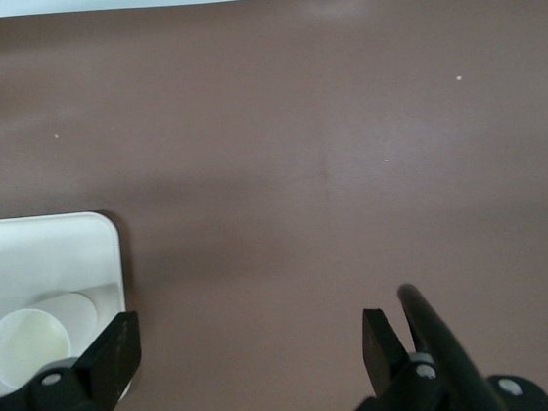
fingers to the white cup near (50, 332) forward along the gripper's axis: 203 millimeters
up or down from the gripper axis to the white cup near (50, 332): Down
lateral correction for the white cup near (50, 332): Left
